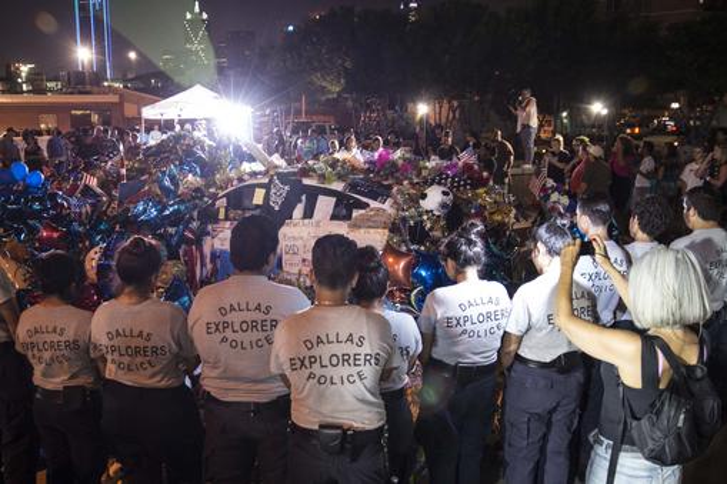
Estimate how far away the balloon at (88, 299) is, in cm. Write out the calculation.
Edge pixels: (88, 284), (88, 311)
Real span ~ 23.0 cm
Apparent span = 311 - 284 = 27 px
Focal length ~ 650 px
Distance from the camera = focal length * real span / apparent span = 650 * 23.0 / 27 = 553.7 cm
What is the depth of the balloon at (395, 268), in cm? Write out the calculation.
Edge pixels: (391, 245), (392, 285)
Real span ~ 34.6 cm
Apparent span = sqrt((392 - 391)**2 + (285 - 245)**2) = 40 px
Distance from the camera = focal length * real span / apparent span = 650 * 34.6 / 40 = 562.2 cm
